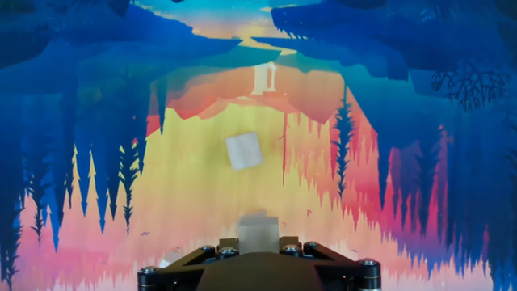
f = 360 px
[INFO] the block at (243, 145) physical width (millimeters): 29
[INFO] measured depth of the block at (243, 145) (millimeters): 331
